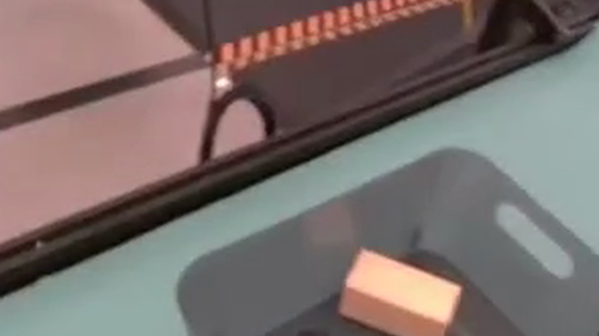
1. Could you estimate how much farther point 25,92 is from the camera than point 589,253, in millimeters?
1519 mm
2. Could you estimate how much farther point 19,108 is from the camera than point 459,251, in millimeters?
1397 mm
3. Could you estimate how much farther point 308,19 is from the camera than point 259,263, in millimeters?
1866 mm
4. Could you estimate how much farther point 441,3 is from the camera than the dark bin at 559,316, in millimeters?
2015 mm
